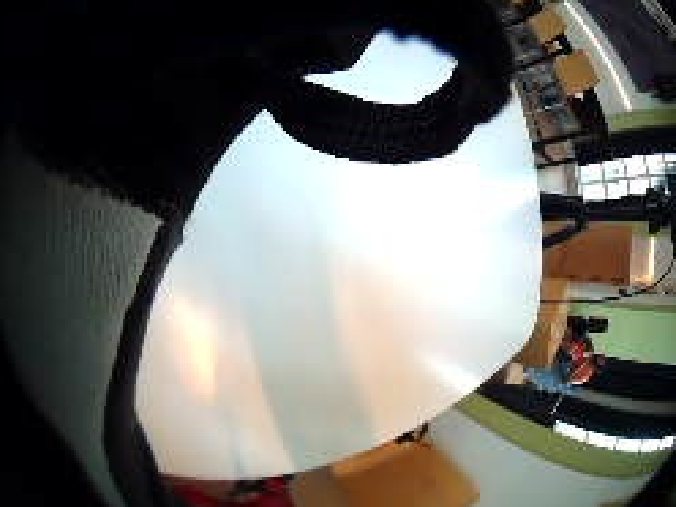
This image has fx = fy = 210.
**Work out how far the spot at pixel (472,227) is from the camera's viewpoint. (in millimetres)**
About 201 mm from the camera.

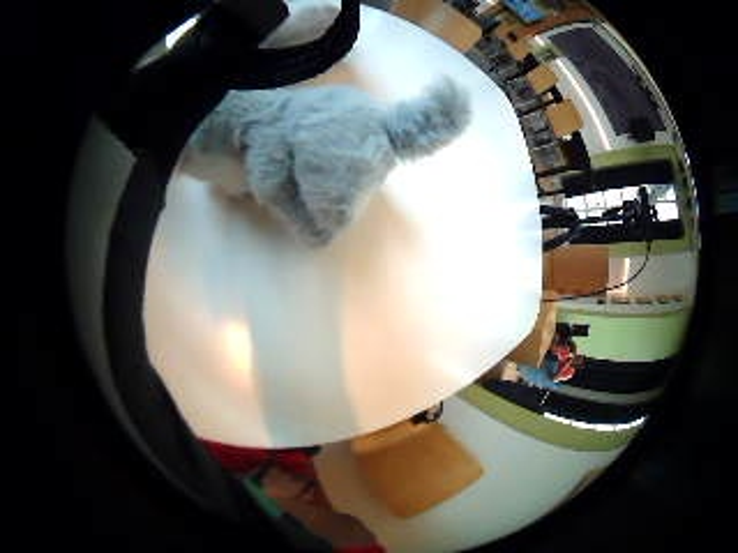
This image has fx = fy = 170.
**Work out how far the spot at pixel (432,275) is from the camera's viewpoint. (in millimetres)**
About 163 mm from the camera.

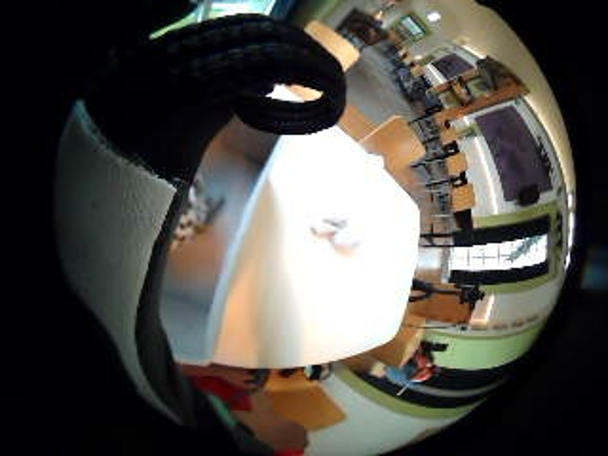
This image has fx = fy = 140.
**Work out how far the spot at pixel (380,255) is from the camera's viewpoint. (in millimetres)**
About 471 mm from the camera.

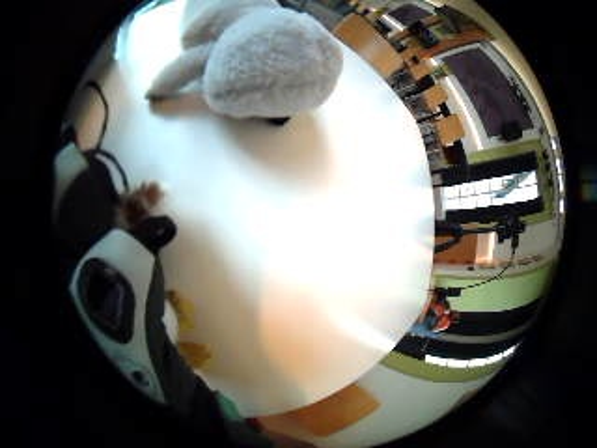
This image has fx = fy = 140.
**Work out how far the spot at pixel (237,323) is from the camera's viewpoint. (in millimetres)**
About 73 mm from the camera.

